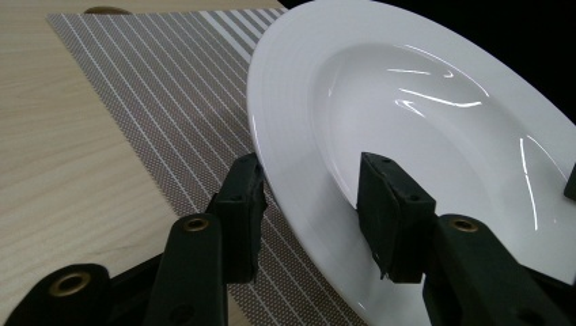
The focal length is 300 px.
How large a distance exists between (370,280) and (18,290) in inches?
6.61

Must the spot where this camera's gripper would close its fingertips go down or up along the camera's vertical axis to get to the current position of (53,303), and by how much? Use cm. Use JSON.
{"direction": "down", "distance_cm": 1.8}

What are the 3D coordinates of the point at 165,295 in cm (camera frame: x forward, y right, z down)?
(5.1, -2.1, 2.3)

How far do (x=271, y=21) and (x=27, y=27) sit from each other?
264 mm

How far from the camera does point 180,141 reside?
228mm

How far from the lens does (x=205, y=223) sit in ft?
0.23

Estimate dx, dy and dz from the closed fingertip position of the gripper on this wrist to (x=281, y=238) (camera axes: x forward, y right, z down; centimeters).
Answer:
(9.4, -1.4, 4.5)

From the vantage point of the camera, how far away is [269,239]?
0.20 m

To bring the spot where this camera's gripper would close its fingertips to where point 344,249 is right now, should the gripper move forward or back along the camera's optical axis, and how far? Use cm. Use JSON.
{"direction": "back", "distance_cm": 2.5}

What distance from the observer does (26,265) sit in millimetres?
150

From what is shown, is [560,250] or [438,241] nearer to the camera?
[438,241]

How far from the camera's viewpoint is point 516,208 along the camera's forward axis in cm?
17.1

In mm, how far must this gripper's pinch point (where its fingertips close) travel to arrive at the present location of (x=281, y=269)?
102

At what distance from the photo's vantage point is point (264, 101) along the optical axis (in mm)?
103

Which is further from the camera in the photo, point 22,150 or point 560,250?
point 22,150

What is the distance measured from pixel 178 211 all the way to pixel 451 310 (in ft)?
0.56

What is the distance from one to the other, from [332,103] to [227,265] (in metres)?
0.11

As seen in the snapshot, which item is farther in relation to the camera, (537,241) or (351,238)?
(537,241)

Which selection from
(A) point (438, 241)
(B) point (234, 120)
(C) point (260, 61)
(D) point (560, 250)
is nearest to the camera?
(A) point (438, 241)

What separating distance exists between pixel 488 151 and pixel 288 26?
146 millimetres

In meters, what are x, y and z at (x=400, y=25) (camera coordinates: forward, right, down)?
(0.189, 0.072, -0.089)

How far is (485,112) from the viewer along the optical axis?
0.625ft

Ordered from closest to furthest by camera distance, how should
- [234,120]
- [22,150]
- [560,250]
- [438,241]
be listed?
[438,241]
[560,250]
[22,150]
[234,120]

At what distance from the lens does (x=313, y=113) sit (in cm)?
12.5

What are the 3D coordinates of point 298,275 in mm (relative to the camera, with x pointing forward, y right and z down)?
(195, 7, 74)

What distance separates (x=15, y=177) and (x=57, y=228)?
1.72 inches

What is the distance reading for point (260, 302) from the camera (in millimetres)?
177
